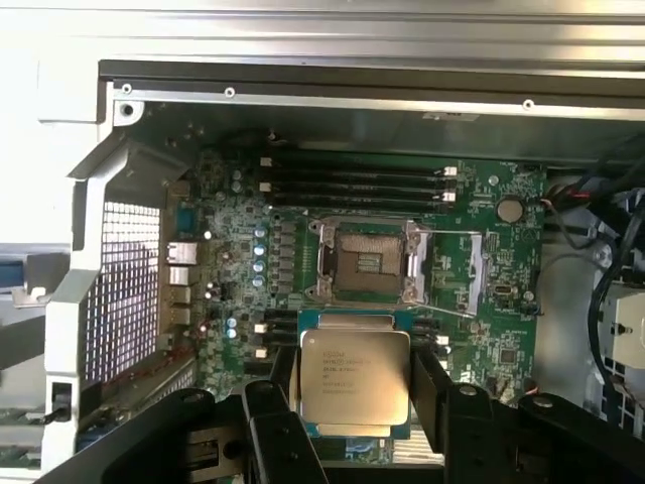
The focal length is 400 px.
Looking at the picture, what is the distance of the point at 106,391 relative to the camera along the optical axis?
22.8cm

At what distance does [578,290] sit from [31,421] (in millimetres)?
494

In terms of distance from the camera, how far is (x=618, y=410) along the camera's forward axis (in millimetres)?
316

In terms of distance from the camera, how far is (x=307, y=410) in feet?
0.452

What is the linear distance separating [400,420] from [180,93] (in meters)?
0.172

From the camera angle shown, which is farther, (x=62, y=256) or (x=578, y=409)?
(x=62, y=256)

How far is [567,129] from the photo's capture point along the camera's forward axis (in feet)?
0.753

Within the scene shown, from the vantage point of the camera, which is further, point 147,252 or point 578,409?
point 147,252

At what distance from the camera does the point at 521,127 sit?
0.238m

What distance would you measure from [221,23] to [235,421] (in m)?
0.177

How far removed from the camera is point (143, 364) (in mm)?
286

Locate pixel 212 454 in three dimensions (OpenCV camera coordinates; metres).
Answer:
(-0.026, 0.050, 0.095)

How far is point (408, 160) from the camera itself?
1.091ft

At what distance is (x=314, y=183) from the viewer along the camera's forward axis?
335 millimetres

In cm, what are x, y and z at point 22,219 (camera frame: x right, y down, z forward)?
(-28.3, -2.6, 37.1)

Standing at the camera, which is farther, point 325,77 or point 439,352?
point 439,352

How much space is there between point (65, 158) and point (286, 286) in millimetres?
187

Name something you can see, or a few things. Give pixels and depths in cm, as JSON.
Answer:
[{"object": "small square silver-topped cpu", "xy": [355, 376], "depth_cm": 13.7}]
